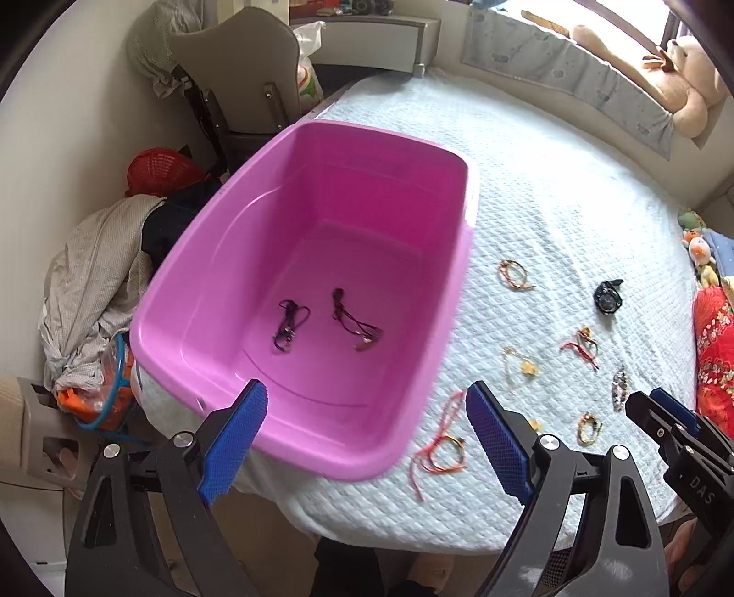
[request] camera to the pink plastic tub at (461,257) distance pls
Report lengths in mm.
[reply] 225 millimeters
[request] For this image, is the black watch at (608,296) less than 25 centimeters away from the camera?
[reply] nope
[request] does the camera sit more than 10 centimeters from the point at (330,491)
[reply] yep
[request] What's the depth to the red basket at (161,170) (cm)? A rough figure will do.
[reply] 70 centimeters
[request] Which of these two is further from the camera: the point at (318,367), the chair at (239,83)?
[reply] the chair at (239,83)
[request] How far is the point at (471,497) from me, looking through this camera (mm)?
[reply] 294 millimeters
